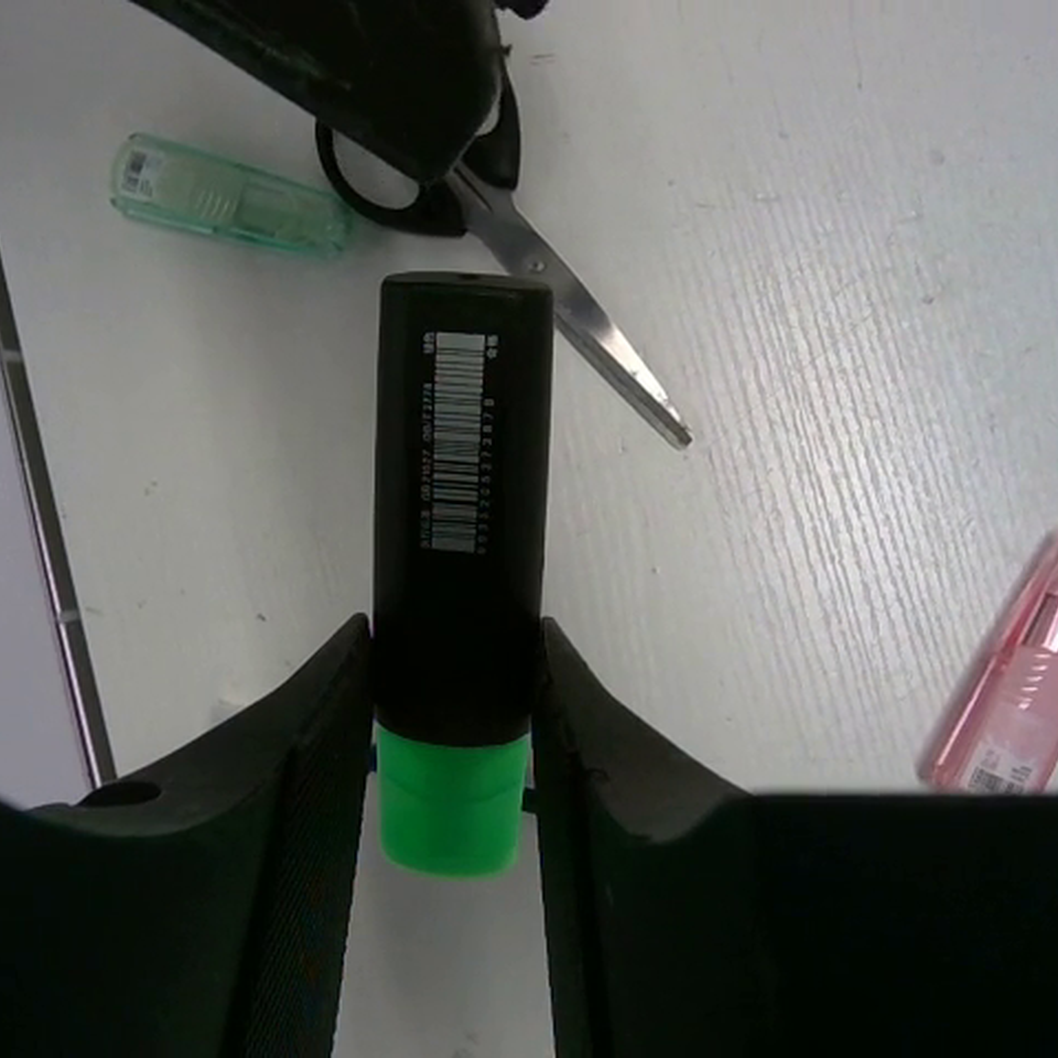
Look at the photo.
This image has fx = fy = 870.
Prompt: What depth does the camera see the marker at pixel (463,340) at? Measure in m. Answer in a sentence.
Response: Seen from the camera, the marker at pixel (463,340) lies at a depth of 0.117m.

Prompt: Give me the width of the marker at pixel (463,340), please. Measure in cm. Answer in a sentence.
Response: The span of the marker at pixel (463,340) from edge to edge is 2.5cm.

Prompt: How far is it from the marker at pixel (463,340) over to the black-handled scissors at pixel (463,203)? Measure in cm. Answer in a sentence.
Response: As the crow flies, the marker at pixel (463,340) to the black-handled scissors at pixel (463,203) is 17.2cm.

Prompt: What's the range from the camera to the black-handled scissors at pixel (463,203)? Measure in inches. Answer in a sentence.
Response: The estimated depth of the black-handled scissors at pixel (463,203) from the camera is 10.6in.

